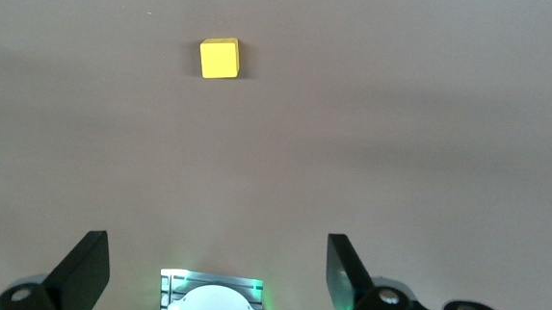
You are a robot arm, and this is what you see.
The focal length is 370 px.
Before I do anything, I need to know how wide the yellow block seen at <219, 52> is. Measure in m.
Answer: 0.05 m
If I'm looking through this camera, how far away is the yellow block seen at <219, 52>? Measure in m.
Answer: That's 0.52 m.
